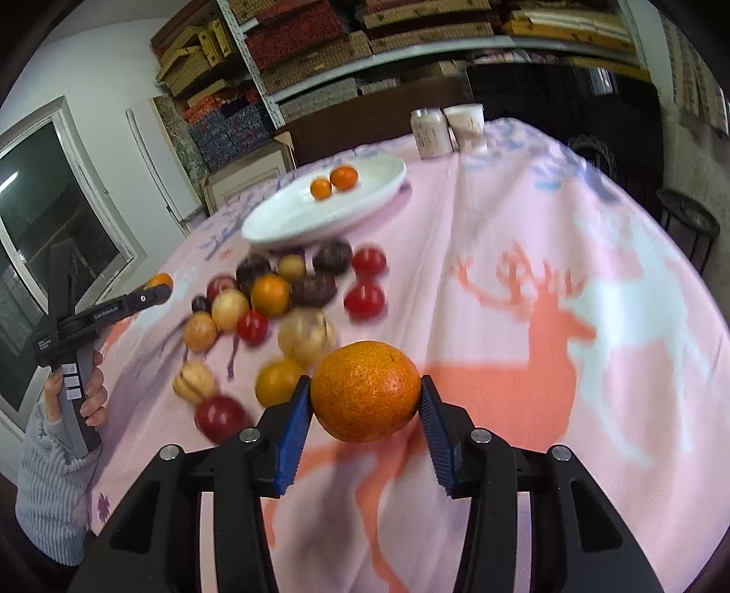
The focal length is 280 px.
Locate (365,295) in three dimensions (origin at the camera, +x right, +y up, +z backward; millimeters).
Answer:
(-1, 11, -202)

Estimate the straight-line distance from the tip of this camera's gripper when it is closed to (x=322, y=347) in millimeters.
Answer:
59

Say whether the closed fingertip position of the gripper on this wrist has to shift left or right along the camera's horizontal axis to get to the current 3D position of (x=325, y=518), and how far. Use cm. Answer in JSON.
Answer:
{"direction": "left", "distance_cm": 2.3}

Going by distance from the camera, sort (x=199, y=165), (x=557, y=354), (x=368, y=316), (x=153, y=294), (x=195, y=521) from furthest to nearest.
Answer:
(x=199, y=165), (x=153, y=294), (x=368, y=316), (x=557, y=354), (x=195, y=521)

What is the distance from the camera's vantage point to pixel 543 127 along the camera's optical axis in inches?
33.46

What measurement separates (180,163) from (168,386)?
1.62 metres

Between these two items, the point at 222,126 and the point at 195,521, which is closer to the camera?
the point at 195,521

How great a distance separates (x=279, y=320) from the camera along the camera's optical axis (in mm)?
248

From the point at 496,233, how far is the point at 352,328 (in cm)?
14.9

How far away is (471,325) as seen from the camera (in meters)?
0.17

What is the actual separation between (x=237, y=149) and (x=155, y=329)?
1417 millimetres

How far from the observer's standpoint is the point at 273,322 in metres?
0.25

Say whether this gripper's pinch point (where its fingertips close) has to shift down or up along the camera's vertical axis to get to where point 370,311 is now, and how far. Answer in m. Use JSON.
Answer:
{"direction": "up", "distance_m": 0.036}

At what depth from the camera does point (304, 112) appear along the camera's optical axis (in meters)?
1.08

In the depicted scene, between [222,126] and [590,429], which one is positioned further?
[222,126]

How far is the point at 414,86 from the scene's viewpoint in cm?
88.4

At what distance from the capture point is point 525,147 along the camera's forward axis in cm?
34.6

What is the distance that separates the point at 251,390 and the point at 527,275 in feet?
0.75

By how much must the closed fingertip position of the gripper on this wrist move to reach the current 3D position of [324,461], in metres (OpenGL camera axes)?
(-0.025, -0.047, -0.011)

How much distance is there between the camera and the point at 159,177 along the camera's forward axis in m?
1.11

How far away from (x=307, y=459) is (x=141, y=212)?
158.5 cm

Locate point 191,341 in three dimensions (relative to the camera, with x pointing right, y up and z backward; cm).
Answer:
(-17.8, -3.1, -24.5)

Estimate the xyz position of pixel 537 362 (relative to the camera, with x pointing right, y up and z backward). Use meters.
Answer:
(0.099, -0.030, -0.141)

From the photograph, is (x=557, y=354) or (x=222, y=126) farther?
(x=222, y=126)

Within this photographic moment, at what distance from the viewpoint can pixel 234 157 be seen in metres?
1.33

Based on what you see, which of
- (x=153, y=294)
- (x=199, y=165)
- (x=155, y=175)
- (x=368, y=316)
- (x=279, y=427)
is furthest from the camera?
(x=199, y=165)

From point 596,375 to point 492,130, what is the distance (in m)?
0.58
